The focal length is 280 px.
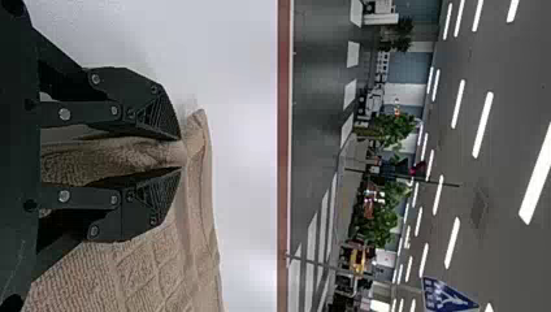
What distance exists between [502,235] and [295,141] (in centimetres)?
324.3

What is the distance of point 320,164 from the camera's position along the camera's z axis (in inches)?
192.01

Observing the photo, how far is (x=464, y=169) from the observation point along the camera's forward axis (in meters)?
6.062

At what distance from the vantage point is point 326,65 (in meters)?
4.379

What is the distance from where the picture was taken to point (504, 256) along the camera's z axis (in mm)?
3756

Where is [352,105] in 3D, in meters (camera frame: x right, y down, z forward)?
(2.116, -1.340, 7.713)

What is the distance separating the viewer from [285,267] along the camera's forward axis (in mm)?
3583

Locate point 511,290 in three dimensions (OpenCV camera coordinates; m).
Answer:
(2.927, 1.686, 3.465)

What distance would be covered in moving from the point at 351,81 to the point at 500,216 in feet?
13.901

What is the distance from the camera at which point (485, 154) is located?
499.5 centimetres

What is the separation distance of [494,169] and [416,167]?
1.665 m

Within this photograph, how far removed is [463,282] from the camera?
5171 millimetres

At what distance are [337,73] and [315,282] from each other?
4.151m

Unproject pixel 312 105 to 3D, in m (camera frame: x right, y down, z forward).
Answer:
(0.514, -0.681, 3.927)

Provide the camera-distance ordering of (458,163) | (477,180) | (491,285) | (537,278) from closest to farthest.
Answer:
(537,278), (491,285), (477,180), (458,163)

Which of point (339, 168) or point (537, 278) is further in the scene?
point (339, 168)

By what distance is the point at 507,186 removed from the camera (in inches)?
156.06

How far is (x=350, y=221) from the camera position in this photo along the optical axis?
10762mm

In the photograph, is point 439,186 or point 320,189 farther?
point 439,186

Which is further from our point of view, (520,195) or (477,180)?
(477,180)

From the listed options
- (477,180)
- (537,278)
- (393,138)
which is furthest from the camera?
(393,138)

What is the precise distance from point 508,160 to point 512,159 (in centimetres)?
12.5

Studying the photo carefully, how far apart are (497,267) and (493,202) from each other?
3.271 ft
